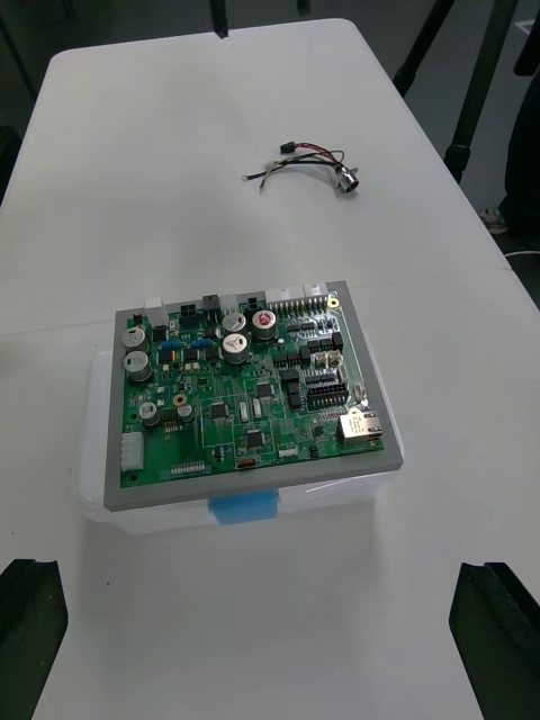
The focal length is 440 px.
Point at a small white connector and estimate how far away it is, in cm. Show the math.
Pixel: (132, 453)
Endpoints: (132, 432), (132, 469)
Apparent size = 469 − 432 = 37 px
True size ≈ 2.4 cm
Depth = focal length × true size / apparent size = 440 × 2.4 / 37 = 28.5 cm
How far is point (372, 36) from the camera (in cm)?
264.8
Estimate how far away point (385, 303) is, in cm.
54.1
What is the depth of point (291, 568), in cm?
37.9
